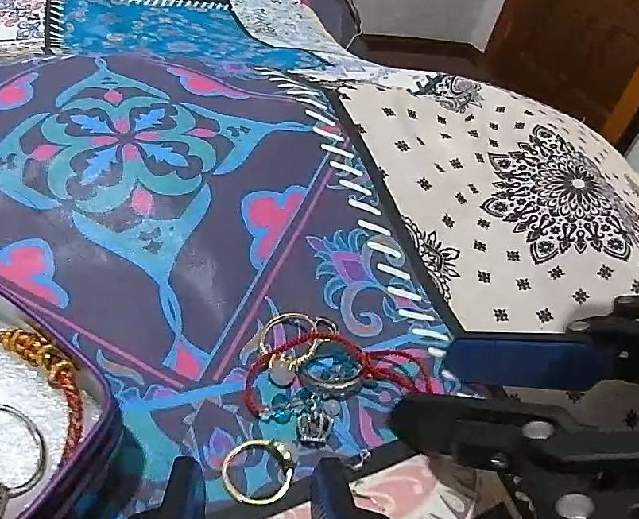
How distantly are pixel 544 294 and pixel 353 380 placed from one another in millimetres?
104

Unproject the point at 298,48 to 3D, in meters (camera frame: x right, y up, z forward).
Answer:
(-0.017, 0.242, 0.520)

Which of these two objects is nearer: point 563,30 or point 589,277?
point 589,277

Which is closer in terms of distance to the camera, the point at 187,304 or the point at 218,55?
the point at 187,304

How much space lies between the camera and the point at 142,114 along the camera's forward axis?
18.8 cm

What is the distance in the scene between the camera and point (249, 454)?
0.126m

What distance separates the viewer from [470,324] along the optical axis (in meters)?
0.191

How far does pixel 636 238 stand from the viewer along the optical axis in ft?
0.686

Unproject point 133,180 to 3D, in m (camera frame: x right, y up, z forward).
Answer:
(-0.066, 0.031, 0.166)

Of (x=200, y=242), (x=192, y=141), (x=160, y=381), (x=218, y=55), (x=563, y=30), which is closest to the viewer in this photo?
(x=160, y=381)

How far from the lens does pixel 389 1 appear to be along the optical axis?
1.718 meters

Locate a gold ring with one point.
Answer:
(256, 471)

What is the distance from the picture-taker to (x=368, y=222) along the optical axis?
203mm

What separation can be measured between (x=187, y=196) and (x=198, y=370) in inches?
2.57

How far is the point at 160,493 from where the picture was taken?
11.0 centimetres

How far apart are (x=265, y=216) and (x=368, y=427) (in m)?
0.084

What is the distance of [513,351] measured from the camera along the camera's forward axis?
14.7cm

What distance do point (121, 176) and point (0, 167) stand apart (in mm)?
48
